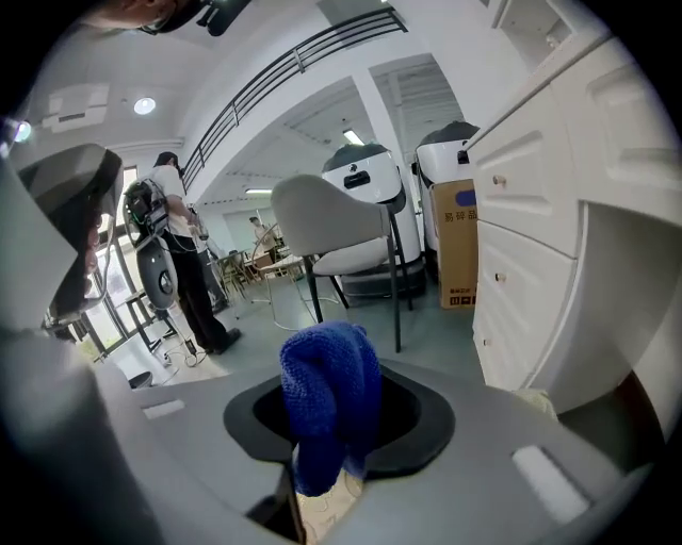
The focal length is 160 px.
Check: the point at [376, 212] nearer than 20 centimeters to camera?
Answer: No.
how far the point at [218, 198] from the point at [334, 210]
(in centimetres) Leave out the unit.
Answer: 555.5
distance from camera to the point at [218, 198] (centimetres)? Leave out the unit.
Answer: 396.3
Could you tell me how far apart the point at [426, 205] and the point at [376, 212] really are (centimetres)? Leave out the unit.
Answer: 77.8
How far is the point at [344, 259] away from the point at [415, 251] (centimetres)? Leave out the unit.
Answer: 57.6
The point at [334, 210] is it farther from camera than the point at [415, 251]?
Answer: No.
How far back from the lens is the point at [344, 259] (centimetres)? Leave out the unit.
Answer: 73.6
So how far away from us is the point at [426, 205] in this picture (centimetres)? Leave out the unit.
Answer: 103.8
